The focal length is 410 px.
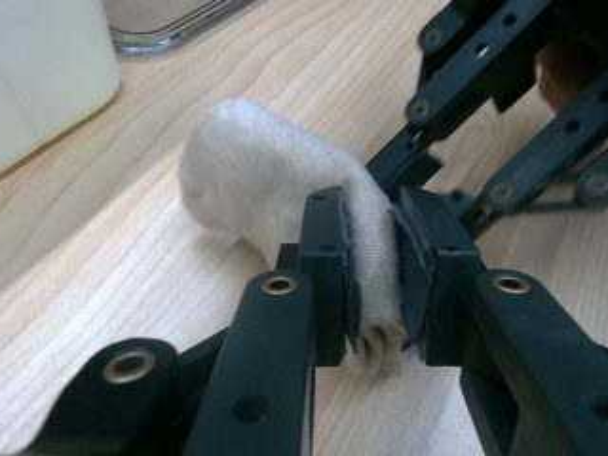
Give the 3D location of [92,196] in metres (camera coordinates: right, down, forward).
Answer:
(-0.083, -0.012, 0.170)

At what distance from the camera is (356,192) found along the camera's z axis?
9.7 cm

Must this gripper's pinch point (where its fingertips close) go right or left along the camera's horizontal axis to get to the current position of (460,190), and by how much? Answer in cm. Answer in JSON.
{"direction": "right", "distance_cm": 2.5}

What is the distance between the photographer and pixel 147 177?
17.7 centimetres

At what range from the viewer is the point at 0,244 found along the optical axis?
0.509 ft

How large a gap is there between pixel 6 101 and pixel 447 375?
0.181 meters

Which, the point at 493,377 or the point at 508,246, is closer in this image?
the point at 493,377

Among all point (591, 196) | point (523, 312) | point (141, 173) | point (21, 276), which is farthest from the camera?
point (141, 173)

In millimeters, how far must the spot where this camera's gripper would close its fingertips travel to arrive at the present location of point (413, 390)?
57

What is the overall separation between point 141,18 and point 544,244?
0.799ft

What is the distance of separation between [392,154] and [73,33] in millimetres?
131

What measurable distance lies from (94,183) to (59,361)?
7.2 cm

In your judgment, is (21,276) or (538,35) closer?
(538,35)

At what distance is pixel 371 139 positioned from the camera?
0.652 ft

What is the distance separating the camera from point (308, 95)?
0.214m

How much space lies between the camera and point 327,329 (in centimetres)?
7.2

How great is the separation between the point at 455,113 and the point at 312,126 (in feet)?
0.285

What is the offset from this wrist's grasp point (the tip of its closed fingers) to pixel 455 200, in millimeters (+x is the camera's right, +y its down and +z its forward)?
(24, -10, 7)

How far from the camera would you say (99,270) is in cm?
15.1

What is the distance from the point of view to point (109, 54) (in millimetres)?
188

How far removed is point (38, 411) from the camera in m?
0.125

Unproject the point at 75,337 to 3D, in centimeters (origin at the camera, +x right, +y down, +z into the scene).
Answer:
(-7.2, 3.5, 13.7)

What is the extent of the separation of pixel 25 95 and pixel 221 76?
0.291 feet

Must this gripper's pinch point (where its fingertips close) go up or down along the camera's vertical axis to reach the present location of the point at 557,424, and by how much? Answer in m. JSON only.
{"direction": "down", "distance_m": 0.019}

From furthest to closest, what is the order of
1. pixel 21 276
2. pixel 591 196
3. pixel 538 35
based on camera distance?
pixel 21 276
pixel 538 35
pixel 591 196

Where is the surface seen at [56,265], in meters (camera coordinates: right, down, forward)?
(-0.086, 0.013, 0.152)

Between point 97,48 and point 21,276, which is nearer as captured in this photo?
point 21,276
